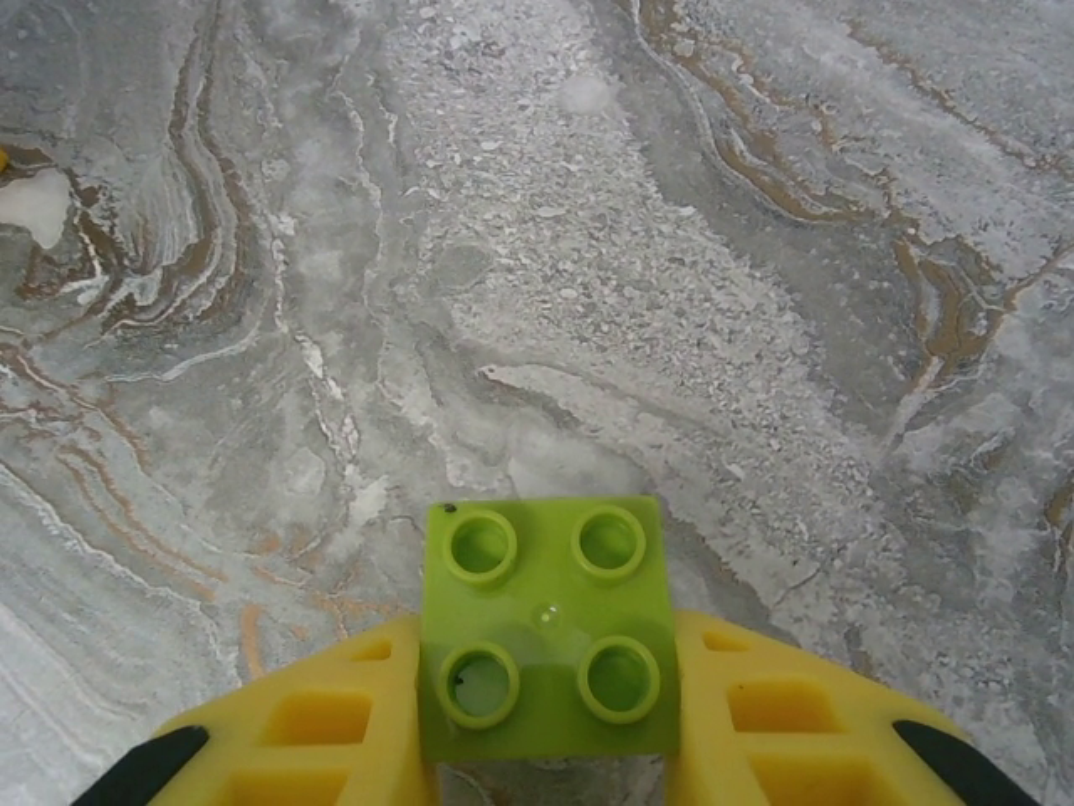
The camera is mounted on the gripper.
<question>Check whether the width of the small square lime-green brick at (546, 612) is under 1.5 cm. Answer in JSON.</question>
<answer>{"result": false}</answer>
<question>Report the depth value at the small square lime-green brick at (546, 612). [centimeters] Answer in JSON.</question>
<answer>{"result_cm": 8.1}</answer>
